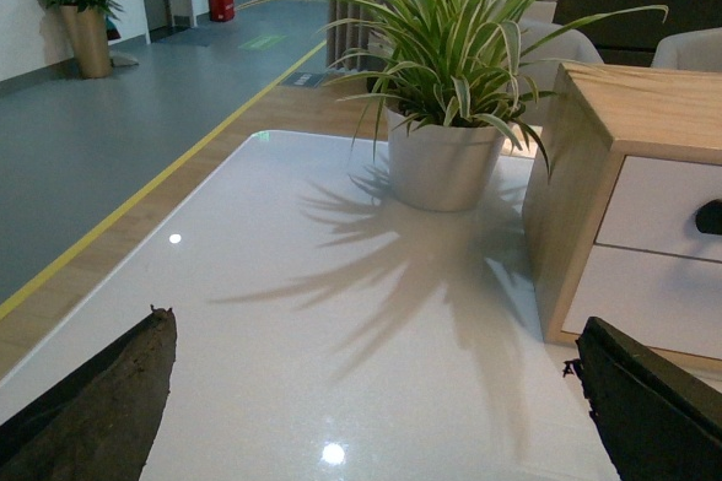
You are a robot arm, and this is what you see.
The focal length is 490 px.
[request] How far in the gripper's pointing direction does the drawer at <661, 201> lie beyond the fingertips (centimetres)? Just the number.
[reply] 25.4
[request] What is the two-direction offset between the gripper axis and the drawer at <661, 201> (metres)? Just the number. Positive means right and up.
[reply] 0.246, -0.100
